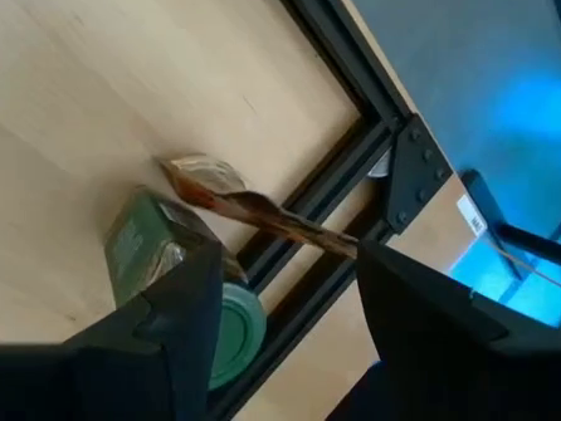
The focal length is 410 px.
if the hand moves 5 cm straight ahead, does it still fall short of the crinkled brown-orange packet near x=228, y=192
Reply YES or NO.
Answer:
YES
What's the horizontal offset of the crinkled brown-orange packet near x=228, y=192 from the tool tip in this view?
Answer:
left: 2.0 cm
